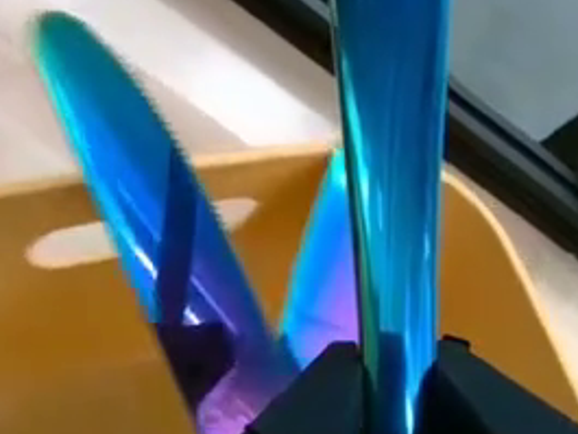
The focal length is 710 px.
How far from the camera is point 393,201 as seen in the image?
0.094 m

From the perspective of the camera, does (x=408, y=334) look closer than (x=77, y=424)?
Yes

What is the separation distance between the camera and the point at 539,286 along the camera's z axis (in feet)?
0.892

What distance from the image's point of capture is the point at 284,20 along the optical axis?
0.282 metres

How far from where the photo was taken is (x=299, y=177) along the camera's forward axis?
0.165 meters

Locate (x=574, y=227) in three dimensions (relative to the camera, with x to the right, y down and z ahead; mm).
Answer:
(116, 4, 280)

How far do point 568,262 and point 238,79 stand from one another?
150mm

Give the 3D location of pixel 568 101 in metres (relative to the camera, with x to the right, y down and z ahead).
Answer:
(0.708, -0.292, 1.769)

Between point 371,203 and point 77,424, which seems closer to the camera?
point 371,203

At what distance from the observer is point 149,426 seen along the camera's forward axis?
191 mm

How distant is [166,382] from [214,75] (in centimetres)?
11.4

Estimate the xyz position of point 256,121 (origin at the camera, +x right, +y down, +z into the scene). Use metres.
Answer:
(-0.011, -0.034, 0.257)

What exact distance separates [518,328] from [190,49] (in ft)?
0.513

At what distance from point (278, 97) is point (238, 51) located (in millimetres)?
22

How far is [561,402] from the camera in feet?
0.504

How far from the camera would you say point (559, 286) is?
276 mm

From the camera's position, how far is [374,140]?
95 mm

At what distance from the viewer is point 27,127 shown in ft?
0.715

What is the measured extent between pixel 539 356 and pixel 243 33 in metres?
0.170

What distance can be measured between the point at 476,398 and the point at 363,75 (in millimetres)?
45
